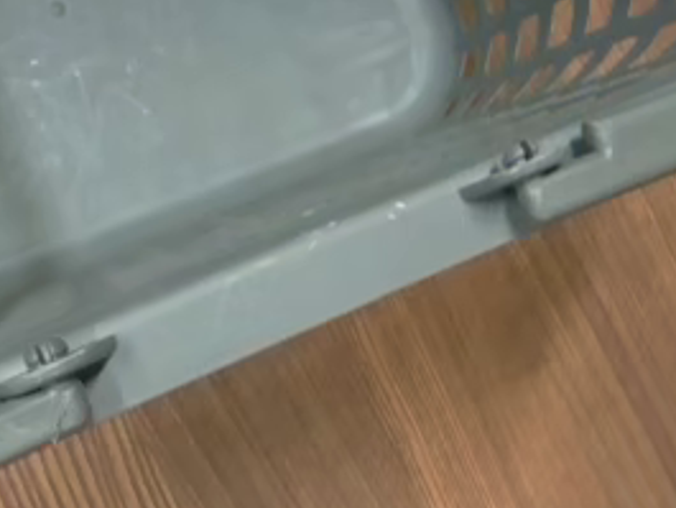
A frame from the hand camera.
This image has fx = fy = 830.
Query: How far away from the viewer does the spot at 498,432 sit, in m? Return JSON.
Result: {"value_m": 0.466}
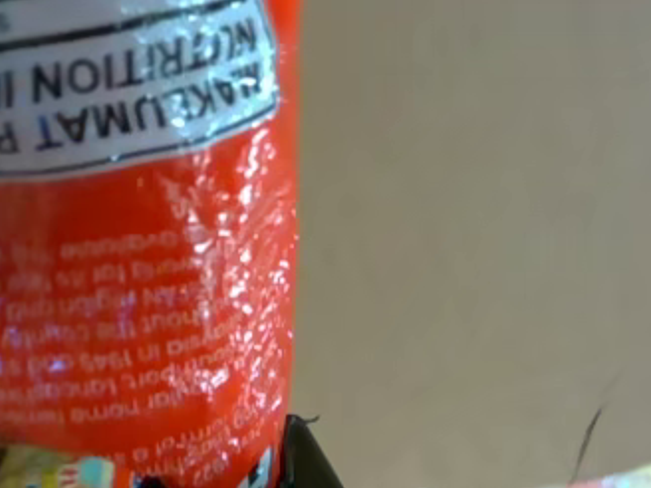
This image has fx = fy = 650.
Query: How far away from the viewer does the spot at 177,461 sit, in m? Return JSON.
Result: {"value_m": 0.070}
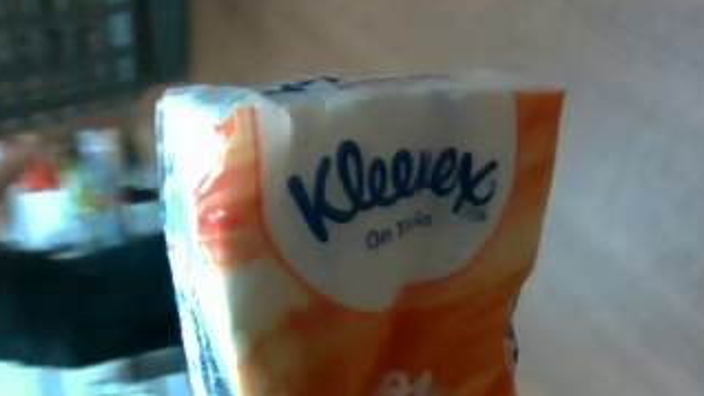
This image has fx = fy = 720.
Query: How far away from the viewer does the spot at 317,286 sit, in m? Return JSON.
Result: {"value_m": 0.079}
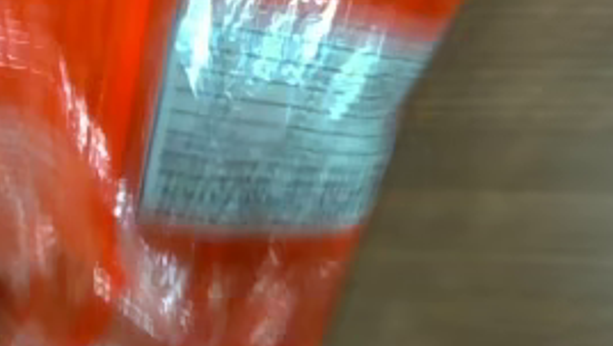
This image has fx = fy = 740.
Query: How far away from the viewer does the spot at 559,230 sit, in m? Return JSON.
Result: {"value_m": 0.142}
